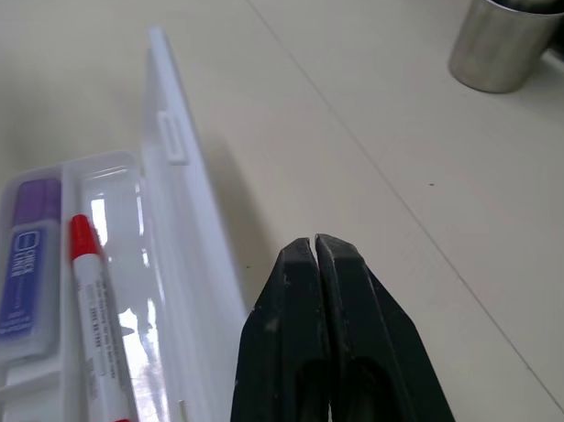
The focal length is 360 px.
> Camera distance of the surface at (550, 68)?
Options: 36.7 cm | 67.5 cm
36.7 cm
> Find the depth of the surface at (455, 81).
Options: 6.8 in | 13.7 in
13.7 in
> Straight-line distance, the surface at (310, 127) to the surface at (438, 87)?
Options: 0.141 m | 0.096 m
0.141 m
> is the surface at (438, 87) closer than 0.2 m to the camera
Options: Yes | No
No
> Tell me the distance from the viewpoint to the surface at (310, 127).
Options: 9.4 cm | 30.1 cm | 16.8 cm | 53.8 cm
30.1 cm
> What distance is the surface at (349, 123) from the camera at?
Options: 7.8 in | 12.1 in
12.1 in
